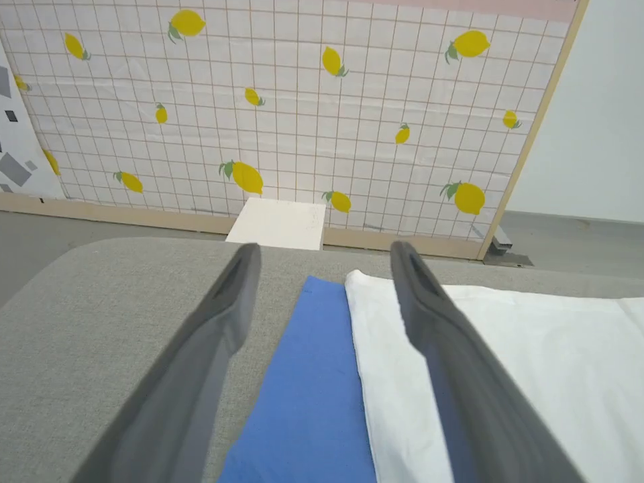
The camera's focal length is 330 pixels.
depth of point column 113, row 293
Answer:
I'd estimate 33.9 cm.
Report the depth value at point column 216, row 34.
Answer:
About 68.5 cm.
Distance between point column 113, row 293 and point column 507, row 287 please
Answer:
It's about 43.1 cm.
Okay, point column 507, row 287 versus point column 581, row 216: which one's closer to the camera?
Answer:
Point column 507, row 287 is closest.
